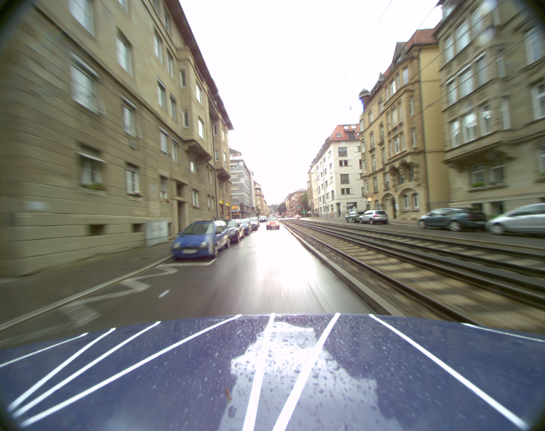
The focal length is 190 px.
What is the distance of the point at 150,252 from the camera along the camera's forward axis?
917cm

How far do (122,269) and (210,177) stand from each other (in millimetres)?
16760

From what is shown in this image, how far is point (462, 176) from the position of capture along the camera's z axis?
53.1 feet

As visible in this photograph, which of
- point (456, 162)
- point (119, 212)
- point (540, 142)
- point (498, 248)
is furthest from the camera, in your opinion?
point (456, 162)

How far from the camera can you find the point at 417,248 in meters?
8.10

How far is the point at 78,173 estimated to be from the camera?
23.4ft

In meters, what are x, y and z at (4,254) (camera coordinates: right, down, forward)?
(-7.10, 0.98, 5.05)

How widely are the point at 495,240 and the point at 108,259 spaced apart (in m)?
17.4

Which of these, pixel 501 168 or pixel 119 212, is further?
pixel 501 168

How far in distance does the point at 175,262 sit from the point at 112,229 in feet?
11.4

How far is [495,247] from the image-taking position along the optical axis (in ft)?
21.6

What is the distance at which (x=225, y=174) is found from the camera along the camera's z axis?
26.2 meters

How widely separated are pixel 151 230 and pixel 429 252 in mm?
12223

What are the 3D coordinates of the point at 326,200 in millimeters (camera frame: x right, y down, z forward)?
(15717, -5010, 57376)

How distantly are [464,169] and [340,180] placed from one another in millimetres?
32114

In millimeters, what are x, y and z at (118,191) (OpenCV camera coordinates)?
(-6927, -1169, 8558)

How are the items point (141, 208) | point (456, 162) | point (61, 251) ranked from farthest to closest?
point (456, 162)
point (141, 208)
point (61, 251)

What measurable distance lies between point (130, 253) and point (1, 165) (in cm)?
497

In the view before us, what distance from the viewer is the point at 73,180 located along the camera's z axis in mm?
6612

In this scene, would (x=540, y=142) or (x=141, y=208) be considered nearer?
(x=141, y=208)

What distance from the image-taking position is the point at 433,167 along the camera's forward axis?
66.3 feet

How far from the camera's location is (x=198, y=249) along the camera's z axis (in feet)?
22.5
